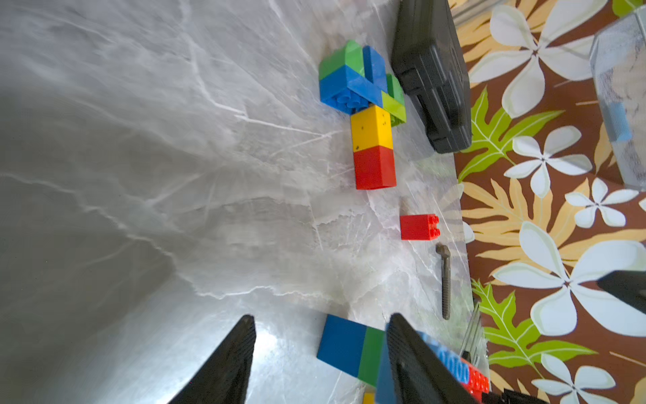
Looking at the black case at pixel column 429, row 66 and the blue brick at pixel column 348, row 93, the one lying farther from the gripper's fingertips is the black case.
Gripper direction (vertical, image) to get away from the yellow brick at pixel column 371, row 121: down.
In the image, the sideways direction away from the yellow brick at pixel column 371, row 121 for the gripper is left.
